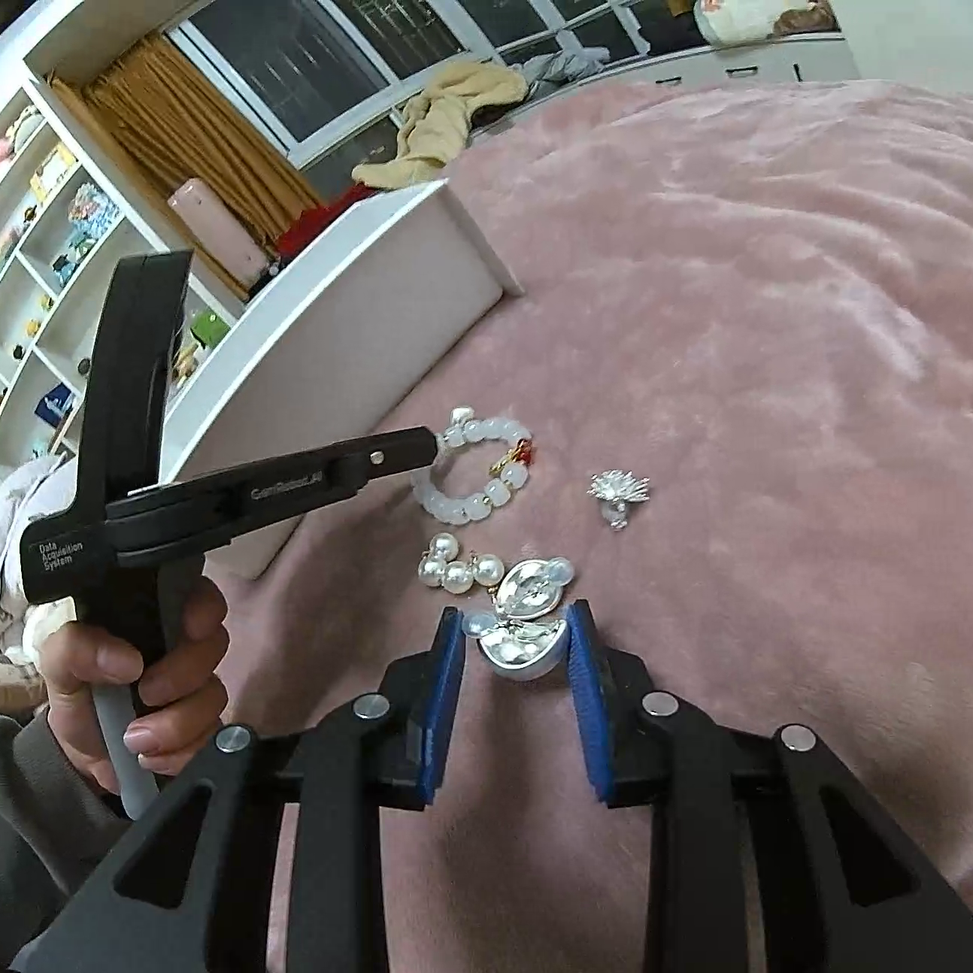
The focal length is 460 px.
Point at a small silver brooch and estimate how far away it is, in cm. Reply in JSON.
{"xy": [615, 486], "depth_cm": 15.6}
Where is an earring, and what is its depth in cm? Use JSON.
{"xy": [440, 568], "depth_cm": 17.9}
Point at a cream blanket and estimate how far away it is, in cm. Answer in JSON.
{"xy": [431, 137], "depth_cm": 147.6}
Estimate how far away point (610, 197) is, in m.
0.319
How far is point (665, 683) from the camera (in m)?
0.108
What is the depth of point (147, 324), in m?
0.101
